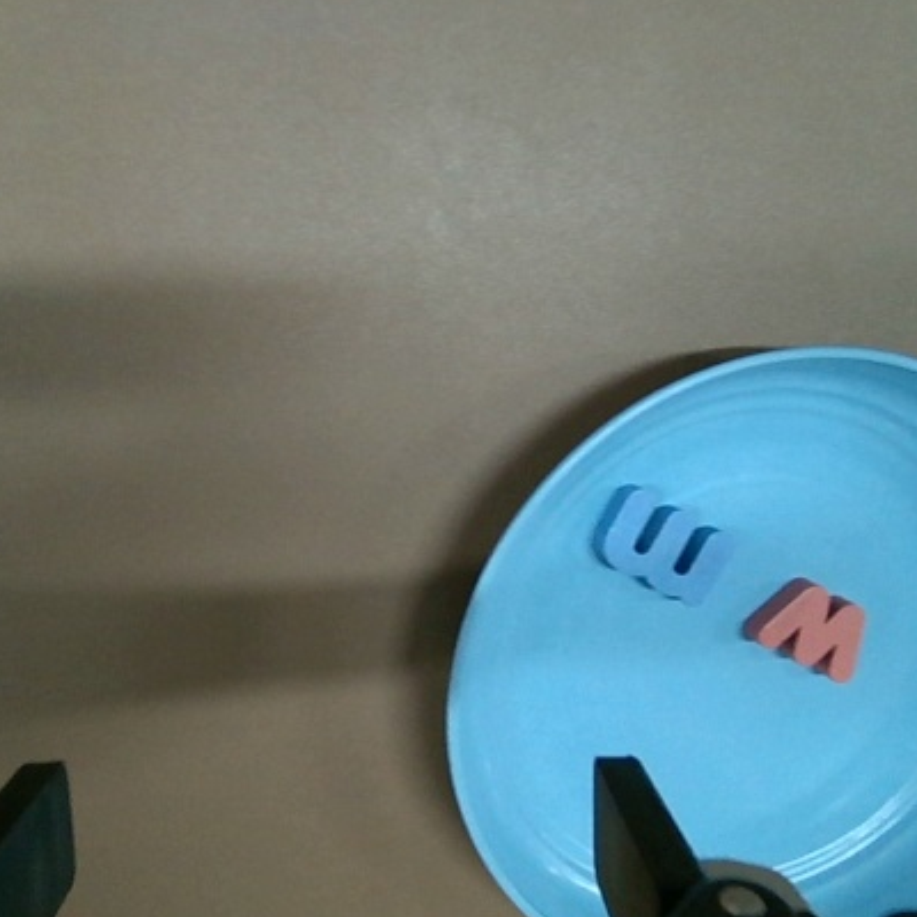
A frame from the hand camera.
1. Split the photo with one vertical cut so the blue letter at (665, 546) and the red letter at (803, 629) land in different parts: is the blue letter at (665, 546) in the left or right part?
Left.
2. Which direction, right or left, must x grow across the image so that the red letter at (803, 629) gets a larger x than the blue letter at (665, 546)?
Right.
